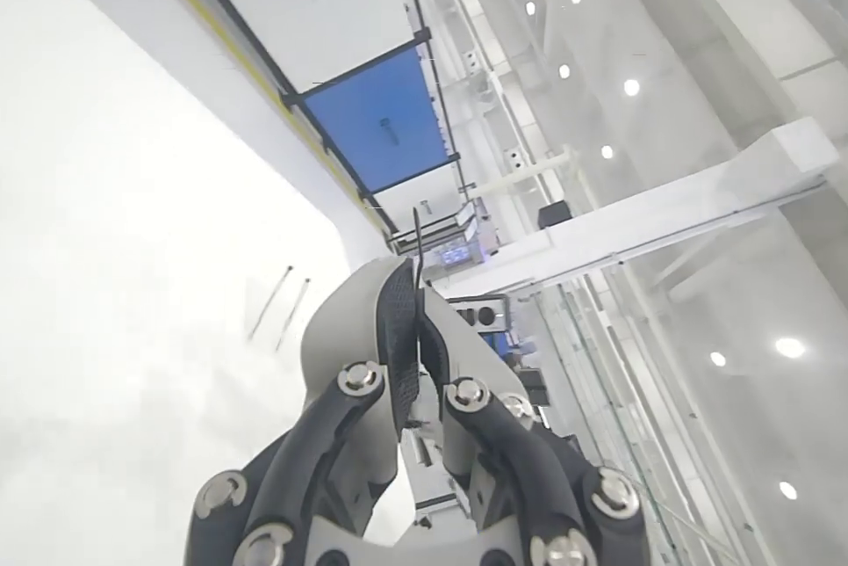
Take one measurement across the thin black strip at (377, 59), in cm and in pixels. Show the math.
Physical size ≈ 82.6 cm
Edge pixels: (305, 99), (430, 32)
Size in the image = √((430 - 305)² + (99 - 32)²) = 142 px
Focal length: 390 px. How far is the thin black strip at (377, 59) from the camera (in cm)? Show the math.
Depth = focal length · physical size / size in the image = 390 · 82.6 / 142 = 226.9 cm
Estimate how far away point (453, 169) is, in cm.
307.1
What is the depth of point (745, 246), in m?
3.990
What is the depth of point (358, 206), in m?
3.230
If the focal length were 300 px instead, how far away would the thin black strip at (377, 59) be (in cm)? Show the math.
Depth = focal length · physical size / size in the image = 300 · 82.6 / 142 = 174.5 cm
